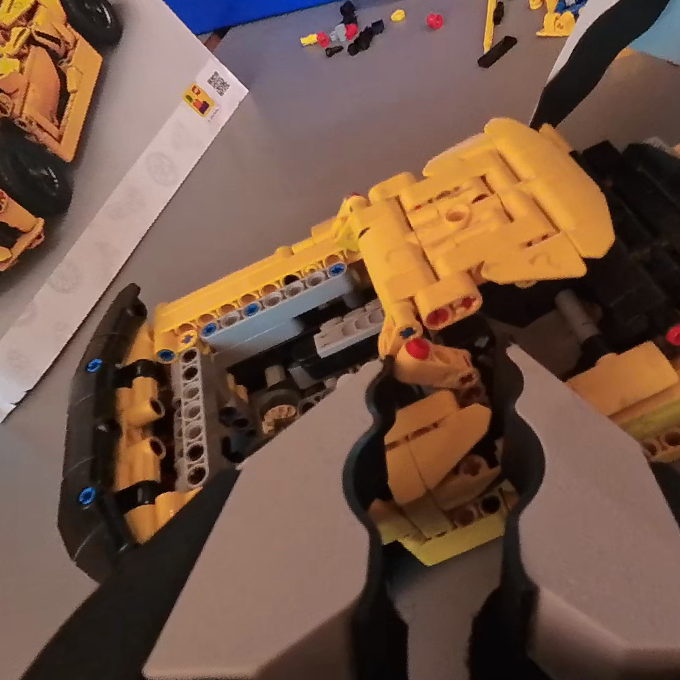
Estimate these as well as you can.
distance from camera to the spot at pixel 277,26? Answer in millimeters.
485 mm.

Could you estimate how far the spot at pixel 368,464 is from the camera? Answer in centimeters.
10.0 cm.

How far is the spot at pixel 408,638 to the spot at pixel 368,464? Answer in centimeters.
8.5 cm.

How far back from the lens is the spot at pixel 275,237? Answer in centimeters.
31.1 cm.

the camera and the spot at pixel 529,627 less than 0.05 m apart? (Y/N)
N.

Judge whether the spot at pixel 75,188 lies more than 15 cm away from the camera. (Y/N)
Y.

